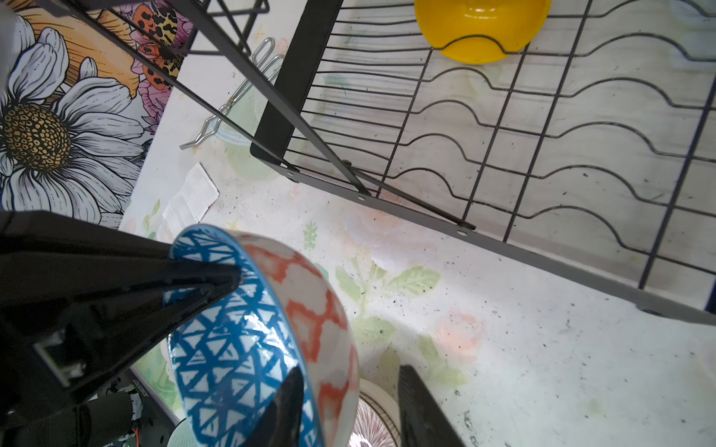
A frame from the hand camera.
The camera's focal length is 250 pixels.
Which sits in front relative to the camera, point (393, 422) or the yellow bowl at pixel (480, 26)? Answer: point (393, 422)
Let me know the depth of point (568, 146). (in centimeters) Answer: 22.1
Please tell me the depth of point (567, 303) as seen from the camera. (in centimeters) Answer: 21.1
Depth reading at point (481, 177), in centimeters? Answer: 25.0
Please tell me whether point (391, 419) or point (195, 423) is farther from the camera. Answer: point (391, 419)
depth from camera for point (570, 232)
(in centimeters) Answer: 21.6
